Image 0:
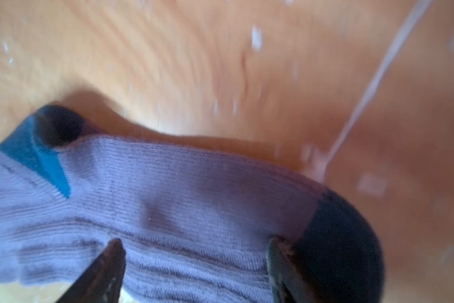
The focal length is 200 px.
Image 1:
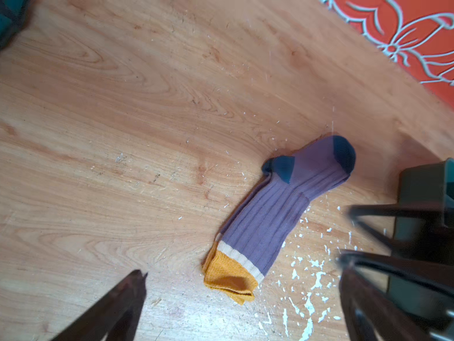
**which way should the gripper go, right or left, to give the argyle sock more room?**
left

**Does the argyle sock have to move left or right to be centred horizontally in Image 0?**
right

